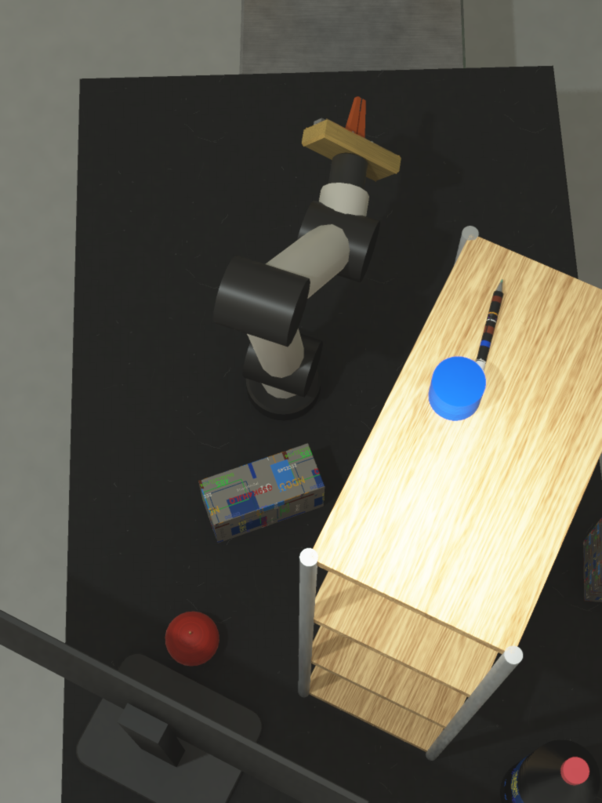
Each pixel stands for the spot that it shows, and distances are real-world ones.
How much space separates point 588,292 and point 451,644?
394 mm

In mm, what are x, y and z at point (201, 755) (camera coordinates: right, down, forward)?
(-135, 482, 1874)

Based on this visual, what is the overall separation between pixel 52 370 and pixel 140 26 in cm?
88.9

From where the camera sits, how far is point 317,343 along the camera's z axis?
1947mm

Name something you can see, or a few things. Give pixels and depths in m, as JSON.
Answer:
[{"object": "pen", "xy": [490, 326], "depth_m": 1.272}, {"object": "box", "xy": [262, 492], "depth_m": 1.914}]

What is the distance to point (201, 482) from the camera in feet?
6.295

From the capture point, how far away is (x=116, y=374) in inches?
81.93

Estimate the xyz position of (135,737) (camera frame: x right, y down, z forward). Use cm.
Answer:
(-20.7, 42.0, 171.8)

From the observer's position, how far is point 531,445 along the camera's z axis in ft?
4.074

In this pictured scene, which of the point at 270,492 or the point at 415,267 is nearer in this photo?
the point at 270,492

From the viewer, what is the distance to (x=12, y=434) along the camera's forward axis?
2.884 metres

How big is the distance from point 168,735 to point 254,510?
0.360 meters

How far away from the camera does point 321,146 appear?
1838 millimetres

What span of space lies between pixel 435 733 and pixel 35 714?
3.534 feet

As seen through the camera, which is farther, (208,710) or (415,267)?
(415,267)

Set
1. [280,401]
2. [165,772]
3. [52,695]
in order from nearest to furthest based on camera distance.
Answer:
[165,772]
[280,401]
[52,695]

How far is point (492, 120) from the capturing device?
88.21 inches

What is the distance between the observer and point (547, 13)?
3.262 meters
